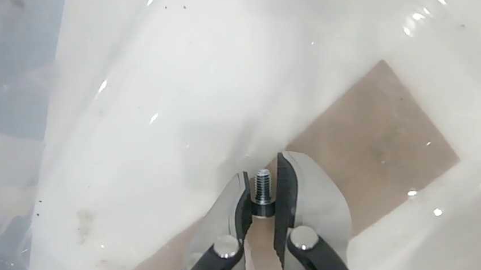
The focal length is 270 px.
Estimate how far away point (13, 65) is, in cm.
12.6
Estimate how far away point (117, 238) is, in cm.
14.8
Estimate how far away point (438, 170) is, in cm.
12.1
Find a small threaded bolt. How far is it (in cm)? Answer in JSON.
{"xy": [262, 207], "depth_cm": 11.0}
